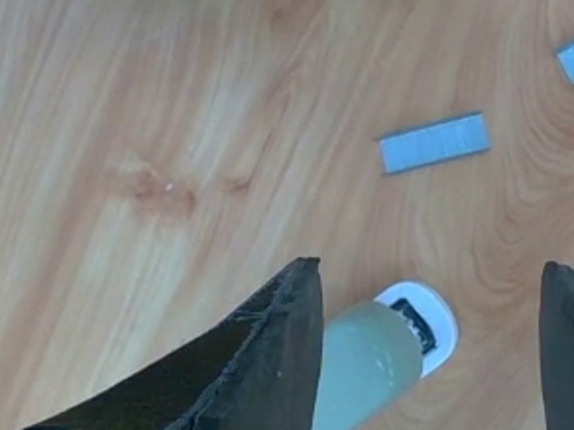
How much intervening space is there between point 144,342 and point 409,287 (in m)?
0.104

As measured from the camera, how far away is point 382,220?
0.283m

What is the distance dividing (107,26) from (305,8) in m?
0.077

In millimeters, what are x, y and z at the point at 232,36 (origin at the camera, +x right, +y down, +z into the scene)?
(-18, -62, 300)

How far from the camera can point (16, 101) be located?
0.337m

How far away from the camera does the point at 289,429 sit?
117 mm

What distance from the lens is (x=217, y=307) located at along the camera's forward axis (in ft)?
1.015

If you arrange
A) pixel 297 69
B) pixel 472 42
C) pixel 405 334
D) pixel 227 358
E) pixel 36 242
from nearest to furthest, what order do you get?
1. pixel 227 358
2. pixel 405 334
3. pixel 472 42
4. pixel 297 69
5. pixel 36 242

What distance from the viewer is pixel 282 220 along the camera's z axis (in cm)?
29.8

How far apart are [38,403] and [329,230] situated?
0.135 meters

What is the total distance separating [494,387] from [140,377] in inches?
7.71

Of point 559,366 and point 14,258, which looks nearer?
point 559,366

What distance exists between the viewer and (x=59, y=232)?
0.333m

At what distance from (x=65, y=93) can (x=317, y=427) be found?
163 millimetres

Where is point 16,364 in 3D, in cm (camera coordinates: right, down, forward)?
(-9.9, 5.6, 34.4)

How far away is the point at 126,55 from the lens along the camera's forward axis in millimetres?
317

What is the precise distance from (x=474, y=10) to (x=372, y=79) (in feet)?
0.133

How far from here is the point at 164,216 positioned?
31.5cm

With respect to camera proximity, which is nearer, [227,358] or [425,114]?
[227,358]

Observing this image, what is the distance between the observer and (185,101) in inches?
12.17

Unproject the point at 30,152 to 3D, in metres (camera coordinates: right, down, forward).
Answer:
(-0.093, -0.024, 0.336)

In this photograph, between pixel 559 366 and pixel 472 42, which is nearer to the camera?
pixel 559 366

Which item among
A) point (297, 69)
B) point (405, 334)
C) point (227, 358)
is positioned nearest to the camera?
point (227, 358)
